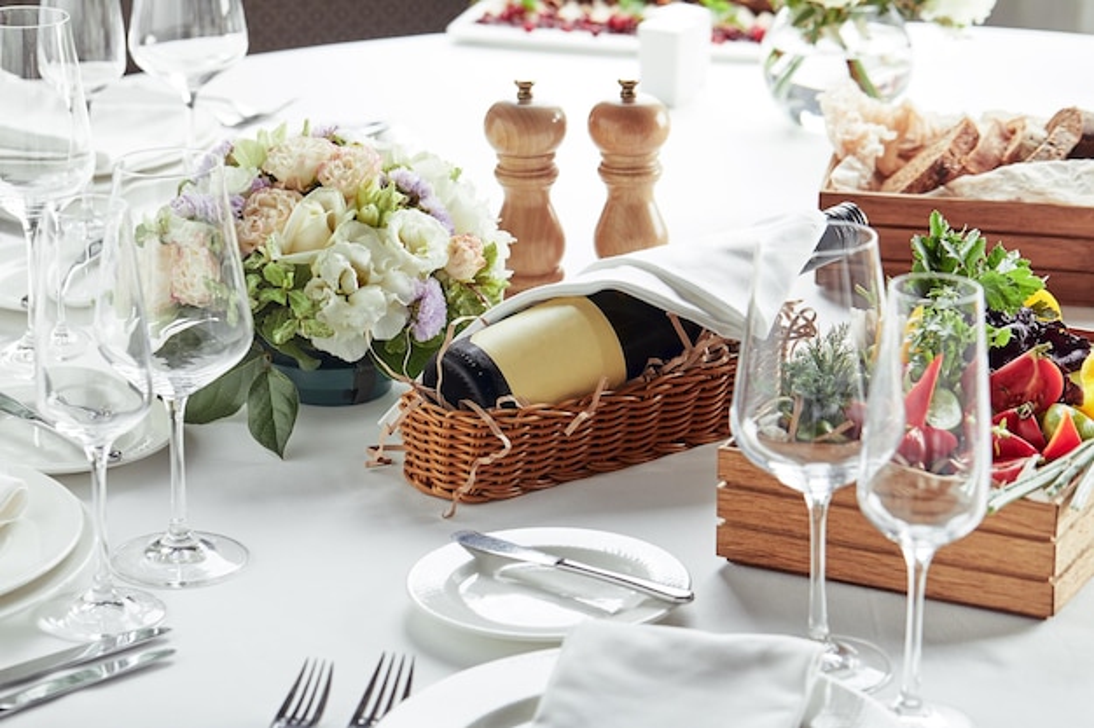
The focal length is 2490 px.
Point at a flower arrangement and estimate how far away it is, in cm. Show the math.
Position in the image: (348, 264)
Opposite edges: (187, 418), (453, 166)
Size in pixels = √((453 − 187)² + (418 − 166)²) = 366 px
Physical size ≈ 22.4 cm
Depth = focal length × physical size ÷ size in pixels = 2490 × 22.4 ÷ 366 = 152.4 cm
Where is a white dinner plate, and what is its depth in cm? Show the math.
Position in the image: (540, 587)
Opposite edges: (411, 594), (687, 573)
Size in pixels = √((687 − 411)² + (594 − 573)²) = 277 px
Physical size ≈ 14.7 cm
Depth = focal length × physical size ÷ size in pixels = 2490 × 14.7 ÷ 277 = 132.1 cm
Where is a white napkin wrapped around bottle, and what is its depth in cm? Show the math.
Position in the image: (687, 273)
Opposite edges: (460, 332), (820, 238)
Size in pixels = √((820 − 460)² + (332 − 238)²) = 372 px
Physical size ≈ 22.2 cm
Depth = focal length × physical size ÷ size in pixels = 2490 × 22.2 ÷ 372 = 148.6 cm
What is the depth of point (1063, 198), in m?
1.772
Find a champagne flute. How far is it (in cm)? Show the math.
Position in the image: (811, 397)
Opposite edges: (811, 243), (832, 676)
Size in pixels = √((832 − 811)² + (676 − 243)²) = 434 px
Physical size ≈ 20.9 cm
Depth = focal length × physical size ÷ size in pixels = 2490 × 20.9 ÷ 434 = 119.9 cm
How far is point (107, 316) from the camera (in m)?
1.280
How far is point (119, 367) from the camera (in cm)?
129.3
